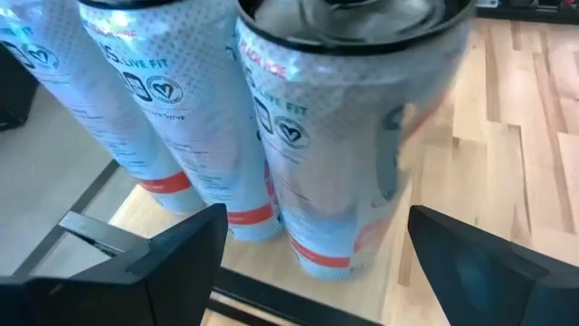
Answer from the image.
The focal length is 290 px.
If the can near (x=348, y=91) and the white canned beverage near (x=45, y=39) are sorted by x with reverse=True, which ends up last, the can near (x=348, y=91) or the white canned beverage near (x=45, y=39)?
the white canned beverage
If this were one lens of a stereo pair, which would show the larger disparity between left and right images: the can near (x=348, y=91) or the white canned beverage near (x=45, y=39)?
the can
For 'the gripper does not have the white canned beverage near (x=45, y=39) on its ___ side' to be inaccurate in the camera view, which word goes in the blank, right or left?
left
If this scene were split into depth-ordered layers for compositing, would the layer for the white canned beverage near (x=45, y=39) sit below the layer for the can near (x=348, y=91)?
yes
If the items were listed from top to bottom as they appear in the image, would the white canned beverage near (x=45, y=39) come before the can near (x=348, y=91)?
yes
